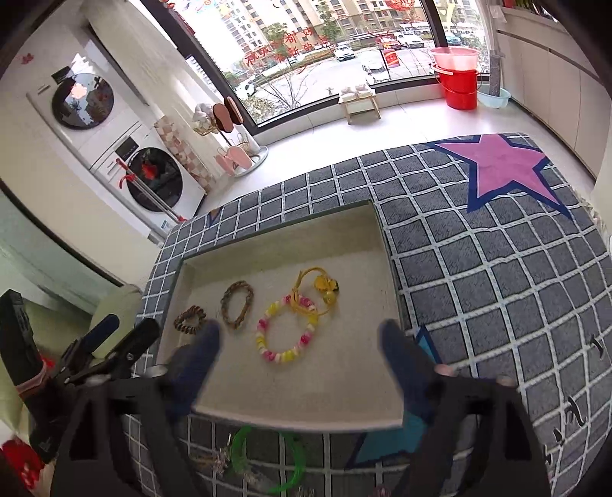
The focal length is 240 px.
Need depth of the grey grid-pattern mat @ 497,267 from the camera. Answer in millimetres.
163 millimetres

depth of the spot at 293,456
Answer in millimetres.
157 millimetres

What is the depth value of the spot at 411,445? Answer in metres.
0.126 metres

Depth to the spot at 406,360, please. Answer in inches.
3.1 inches

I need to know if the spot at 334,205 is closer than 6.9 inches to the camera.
nope

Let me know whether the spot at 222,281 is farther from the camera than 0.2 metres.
yep

